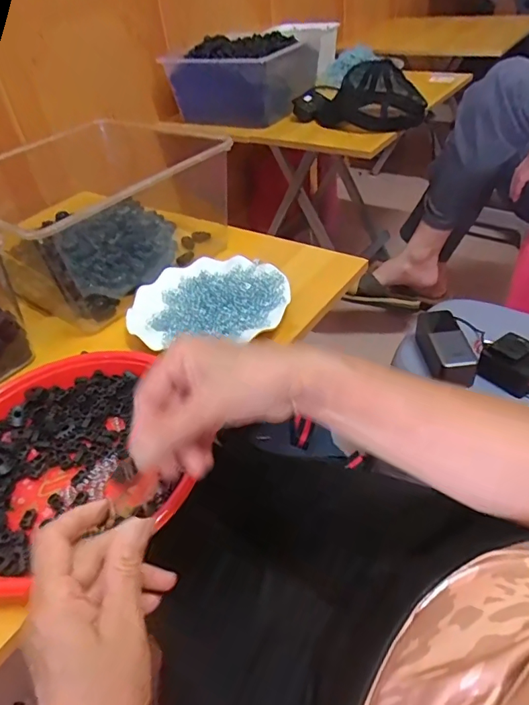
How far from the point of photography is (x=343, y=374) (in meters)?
0.311

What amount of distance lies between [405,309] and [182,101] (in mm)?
772

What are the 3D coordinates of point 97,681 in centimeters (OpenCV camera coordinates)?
(-8.2, 16.1, 23.6)

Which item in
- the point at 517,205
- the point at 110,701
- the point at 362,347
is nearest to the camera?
the point at 110,701

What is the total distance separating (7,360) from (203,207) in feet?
1.364

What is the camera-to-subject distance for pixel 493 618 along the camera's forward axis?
0.275 metres

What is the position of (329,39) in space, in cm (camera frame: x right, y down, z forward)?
(18.2, -87.7, 135.5)

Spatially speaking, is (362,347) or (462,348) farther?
(362,347)

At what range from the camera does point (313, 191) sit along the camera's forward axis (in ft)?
5.510

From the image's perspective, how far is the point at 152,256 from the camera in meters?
0.672

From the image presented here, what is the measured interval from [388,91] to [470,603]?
41.01 inches

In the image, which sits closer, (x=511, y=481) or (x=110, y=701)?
(x=110, y=701)

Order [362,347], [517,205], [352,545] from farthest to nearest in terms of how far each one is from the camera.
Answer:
[362,347], [517,205], [352,545]

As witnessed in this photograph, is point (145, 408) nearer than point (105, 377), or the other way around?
point (145, 408)

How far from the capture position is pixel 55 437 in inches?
17.61

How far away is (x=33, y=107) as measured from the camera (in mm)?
924

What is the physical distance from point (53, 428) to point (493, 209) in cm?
155.3

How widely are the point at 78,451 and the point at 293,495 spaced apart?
22.1 centimetres

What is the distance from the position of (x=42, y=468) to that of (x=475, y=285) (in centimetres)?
145.2

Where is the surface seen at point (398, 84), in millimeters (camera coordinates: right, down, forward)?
(278, -557, 1002)

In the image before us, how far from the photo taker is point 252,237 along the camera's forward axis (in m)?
0.706

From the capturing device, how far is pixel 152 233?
708 millimetres

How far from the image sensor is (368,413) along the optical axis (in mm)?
318
